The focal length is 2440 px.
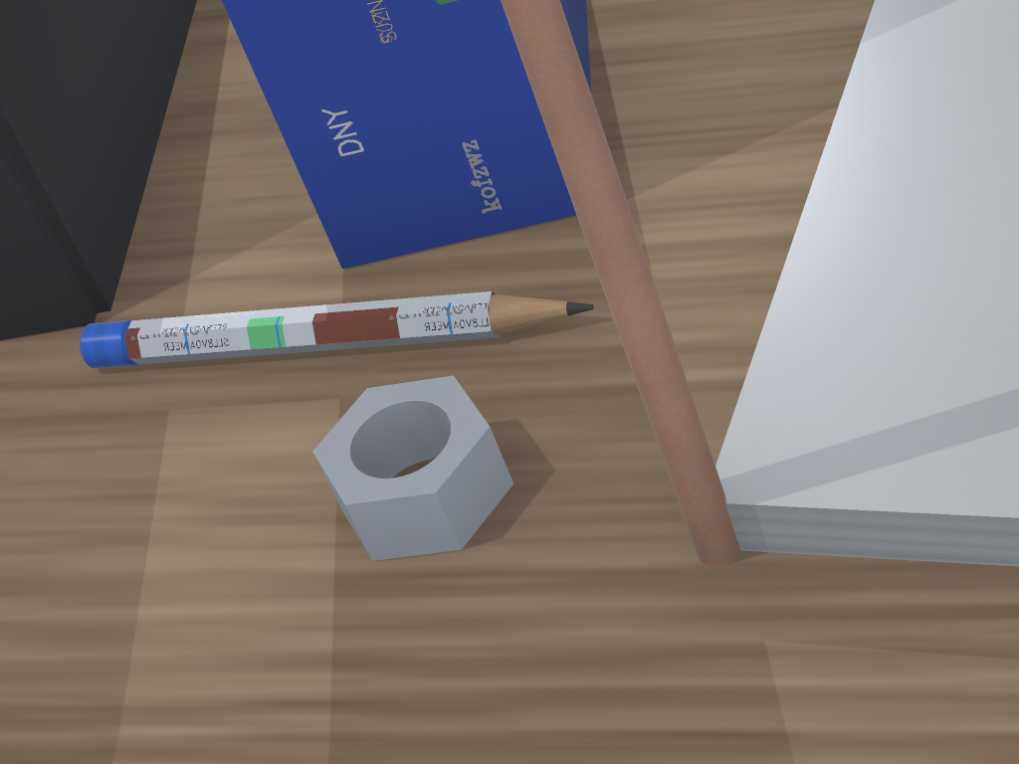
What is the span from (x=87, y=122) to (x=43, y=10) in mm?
29

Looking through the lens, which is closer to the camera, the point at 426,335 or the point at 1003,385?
the point at 1003,385

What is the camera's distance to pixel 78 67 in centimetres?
56.8

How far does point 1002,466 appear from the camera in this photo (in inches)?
17.13

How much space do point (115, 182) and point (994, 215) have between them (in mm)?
213

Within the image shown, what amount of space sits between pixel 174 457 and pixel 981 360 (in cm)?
17.5

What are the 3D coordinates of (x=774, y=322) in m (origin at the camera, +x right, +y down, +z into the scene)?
(0.052, -0.012, 0.478)

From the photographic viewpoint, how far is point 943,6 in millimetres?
535

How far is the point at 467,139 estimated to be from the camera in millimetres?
525

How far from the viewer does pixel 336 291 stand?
0.546 metres

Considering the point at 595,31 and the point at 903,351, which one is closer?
the point at 903,351

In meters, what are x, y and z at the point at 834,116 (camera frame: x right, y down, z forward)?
(0.072, -0.059, 0.540)

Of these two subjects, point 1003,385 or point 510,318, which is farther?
point 510,318

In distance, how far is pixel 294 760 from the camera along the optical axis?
451 mm

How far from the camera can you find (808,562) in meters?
0.450

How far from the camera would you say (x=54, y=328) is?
56.4 centimetres

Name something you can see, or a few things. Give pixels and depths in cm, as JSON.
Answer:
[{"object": "pencil", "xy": [316, 328], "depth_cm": 52.6}]

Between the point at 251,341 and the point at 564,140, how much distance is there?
16.2 cm
